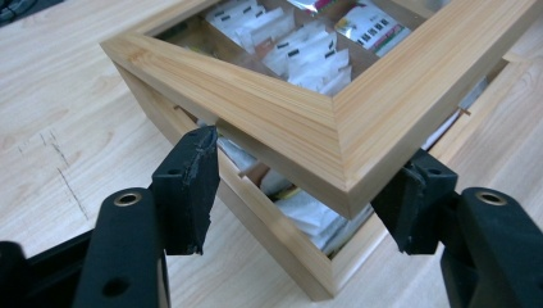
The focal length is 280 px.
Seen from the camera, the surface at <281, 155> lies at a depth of 0.087 m.
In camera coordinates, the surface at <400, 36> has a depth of 0.237 m.
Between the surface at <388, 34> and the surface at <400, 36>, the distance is 0.011 m.
